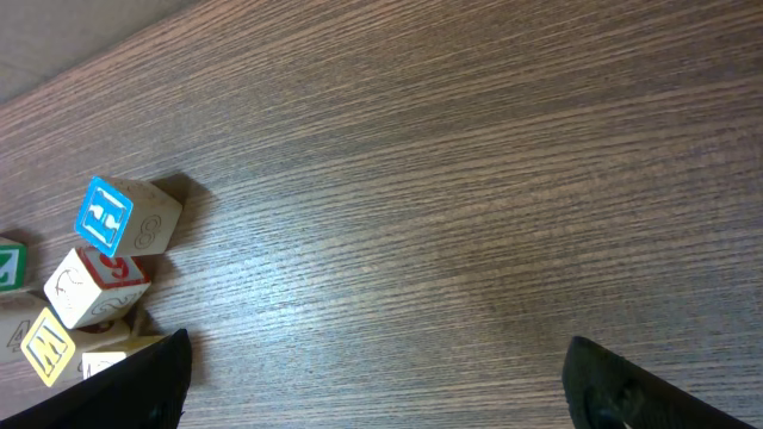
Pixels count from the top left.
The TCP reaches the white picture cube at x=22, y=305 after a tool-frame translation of 208 mm to the left, 71 mm down and 108 mm forward.
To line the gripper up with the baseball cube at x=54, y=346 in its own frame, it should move 160 mm to the left and 67 mm down.
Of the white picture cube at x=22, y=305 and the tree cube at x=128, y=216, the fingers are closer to the tree cube.
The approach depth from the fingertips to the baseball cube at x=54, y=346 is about 71 mm.
